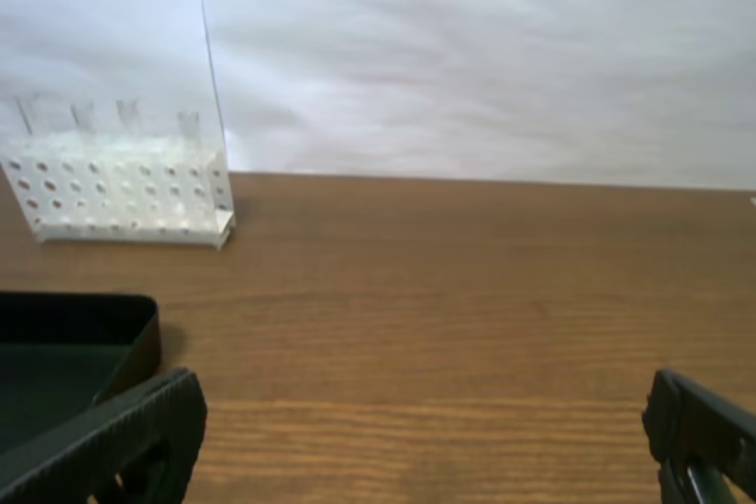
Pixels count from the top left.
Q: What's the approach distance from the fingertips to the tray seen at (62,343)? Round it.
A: 6 in
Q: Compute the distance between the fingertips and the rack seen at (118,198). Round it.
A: 18 in
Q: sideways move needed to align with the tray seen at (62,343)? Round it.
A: 11 in left
